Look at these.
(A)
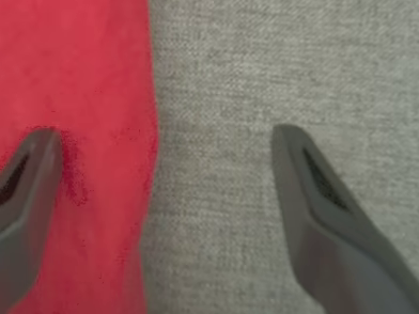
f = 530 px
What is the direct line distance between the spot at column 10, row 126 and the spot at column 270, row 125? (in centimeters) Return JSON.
{"result_cm": 5.7}
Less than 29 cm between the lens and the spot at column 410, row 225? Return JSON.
{"result": true}
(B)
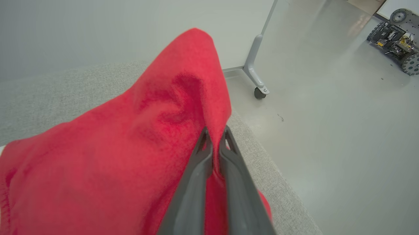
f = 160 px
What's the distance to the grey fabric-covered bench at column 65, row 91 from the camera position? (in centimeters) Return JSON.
{"result_cm": 21.6}
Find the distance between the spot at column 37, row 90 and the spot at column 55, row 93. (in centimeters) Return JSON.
{"result_cm": 2.5}
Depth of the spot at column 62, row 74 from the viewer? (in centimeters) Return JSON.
{"result_cm": 22.7}
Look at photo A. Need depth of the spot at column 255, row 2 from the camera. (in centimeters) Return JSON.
{"result_cm": 12.4}
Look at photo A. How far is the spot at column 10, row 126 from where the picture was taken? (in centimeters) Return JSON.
{"result_cm": 10.8}
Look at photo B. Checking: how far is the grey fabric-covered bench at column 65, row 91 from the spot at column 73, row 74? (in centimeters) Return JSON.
{"result_cm": 3.5}
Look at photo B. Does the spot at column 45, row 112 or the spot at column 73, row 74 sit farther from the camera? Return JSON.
{"result": "spot at column 73, row 74"}
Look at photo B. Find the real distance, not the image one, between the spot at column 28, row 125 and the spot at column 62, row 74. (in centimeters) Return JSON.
{"result_cm": 8.5}
